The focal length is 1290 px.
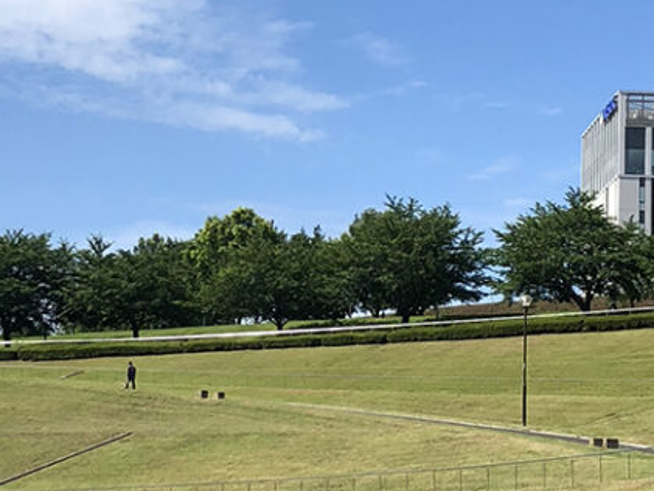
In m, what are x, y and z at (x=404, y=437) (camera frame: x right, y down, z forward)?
(3.28, 8.22, 55.65)

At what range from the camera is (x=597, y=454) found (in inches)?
1825

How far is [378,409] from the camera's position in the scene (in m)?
69.9

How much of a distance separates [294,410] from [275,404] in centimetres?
318

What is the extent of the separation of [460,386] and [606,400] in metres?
12.5

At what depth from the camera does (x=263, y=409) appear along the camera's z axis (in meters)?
66.3

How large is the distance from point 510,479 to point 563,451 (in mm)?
6121

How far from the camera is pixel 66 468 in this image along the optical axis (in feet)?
183

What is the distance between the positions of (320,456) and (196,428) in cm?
995

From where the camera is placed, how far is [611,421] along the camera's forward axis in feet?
198

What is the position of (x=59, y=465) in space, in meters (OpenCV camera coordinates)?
(-11.87, 9.77, 56.65)

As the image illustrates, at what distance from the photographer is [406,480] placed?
149 ft

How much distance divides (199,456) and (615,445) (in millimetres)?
17691

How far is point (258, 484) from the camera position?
48545 mm

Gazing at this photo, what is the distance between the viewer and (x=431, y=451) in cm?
5211

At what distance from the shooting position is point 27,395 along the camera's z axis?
73.0 metres

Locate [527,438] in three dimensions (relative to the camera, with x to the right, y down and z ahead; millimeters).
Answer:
(8171, 7938, 53669)

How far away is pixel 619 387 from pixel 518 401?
564 centimetres
